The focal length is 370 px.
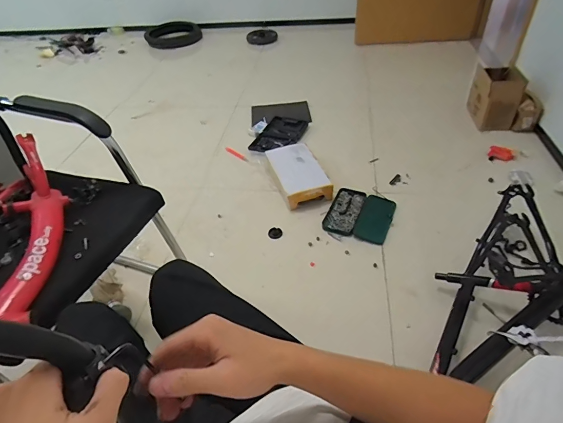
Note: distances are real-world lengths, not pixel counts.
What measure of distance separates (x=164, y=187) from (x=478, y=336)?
58.90 inches

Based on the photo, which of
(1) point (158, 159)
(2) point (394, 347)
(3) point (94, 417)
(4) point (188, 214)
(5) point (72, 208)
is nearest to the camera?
(3) point (94, 417)

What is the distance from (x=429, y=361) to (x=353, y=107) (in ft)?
3.965

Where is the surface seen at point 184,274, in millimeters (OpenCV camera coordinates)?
(-176, 115, 668)

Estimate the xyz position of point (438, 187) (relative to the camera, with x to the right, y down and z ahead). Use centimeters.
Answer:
(68.3, -10.4, 159.5)

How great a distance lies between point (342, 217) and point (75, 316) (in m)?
1.040

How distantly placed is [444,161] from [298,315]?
3.147 ft

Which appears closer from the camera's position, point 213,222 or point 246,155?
point 213,222

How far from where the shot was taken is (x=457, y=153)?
1658 millimetres

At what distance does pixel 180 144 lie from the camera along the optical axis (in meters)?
2.038

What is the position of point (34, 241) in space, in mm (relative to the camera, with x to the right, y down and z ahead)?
(-516, 61, 764)

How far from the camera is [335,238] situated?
1.380 metres

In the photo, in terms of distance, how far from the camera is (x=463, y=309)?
3.513ft

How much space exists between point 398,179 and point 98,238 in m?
1.252

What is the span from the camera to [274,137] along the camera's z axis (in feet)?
6.102

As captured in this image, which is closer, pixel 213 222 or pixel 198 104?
pixel 213 222

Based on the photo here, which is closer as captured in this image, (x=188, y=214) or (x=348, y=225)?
(x=348, y=225)

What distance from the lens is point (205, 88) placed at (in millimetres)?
2287

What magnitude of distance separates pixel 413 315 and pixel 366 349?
17.7 centimetres

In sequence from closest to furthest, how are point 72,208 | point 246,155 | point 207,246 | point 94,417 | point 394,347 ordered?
point 94,417, point 72,208, point 394,347, point 207,246, point 246,155

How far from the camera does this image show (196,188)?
1.722 metres

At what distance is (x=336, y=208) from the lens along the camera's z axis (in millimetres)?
1479

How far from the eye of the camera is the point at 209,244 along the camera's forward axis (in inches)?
55.55
